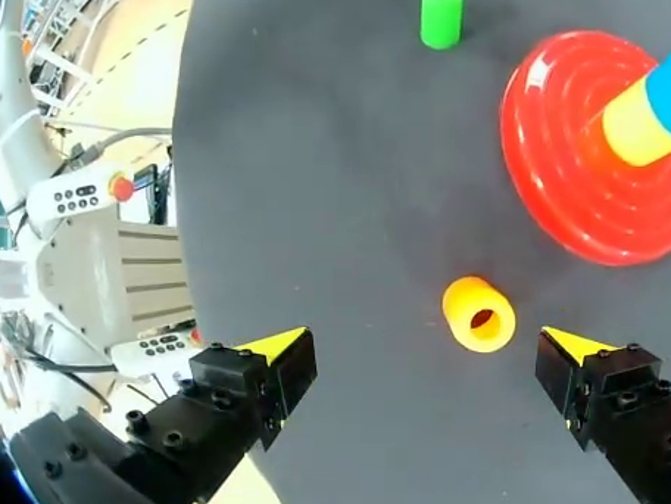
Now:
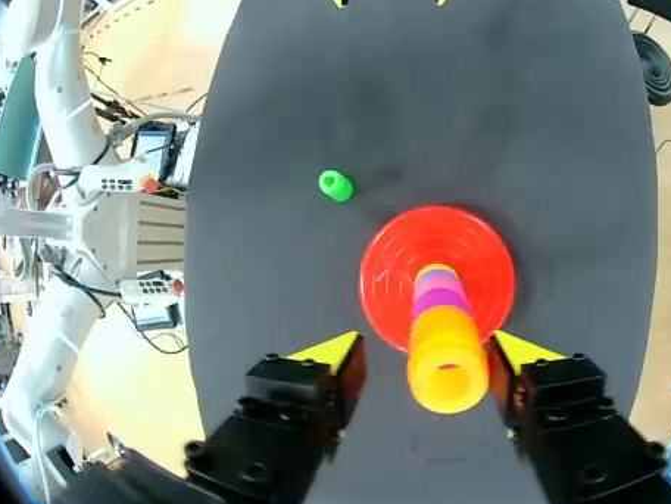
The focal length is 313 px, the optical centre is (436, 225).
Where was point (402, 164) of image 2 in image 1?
out of view
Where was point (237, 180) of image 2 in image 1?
[245, 87]
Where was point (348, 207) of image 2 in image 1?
[454, 48]
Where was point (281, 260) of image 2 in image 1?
[359, 167]
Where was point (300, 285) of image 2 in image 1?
[413, 197]
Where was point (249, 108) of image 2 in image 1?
[247, 8]
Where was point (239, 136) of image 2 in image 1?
[237, 40]
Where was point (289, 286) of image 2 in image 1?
[389, 210]
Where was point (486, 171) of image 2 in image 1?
out of view
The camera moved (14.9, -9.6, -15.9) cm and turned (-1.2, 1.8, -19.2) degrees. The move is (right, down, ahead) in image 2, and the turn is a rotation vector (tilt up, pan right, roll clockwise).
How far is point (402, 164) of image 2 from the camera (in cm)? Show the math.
Match in image 1: out of view, so can't triangulate
Estimated depth: about 35.4 cm
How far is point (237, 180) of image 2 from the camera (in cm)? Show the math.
Match in image 1: (245, 87)
Lens distortion: too large to triangulate
Estimated depth: about 34.3 cm
